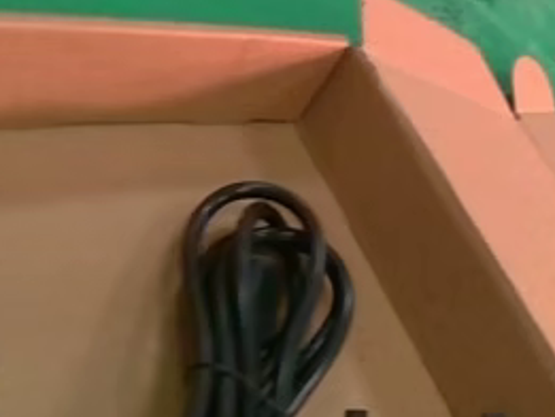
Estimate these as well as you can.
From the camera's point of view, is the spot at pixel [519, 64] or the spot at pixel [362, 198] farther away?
spot at pixel [519, 64]

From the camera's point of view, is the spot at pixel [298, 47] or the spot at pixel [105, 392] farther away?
spot at pixel [298, 47]

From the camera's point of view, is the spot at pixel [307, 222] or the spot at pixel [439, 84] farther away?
spot at pixel [439, 84]

